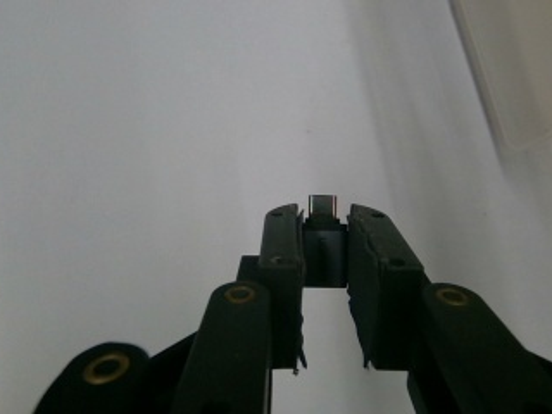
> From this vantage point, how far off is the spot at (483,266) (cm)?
19.3 cm from the camera.
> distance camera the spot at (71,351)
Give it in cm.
Looks like 18.4 cm.
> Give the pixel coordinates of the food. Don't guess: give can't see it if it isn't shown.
can't see it
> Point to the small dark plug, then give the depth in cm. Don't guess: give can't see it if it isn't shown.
(323,226), 10.0 cm
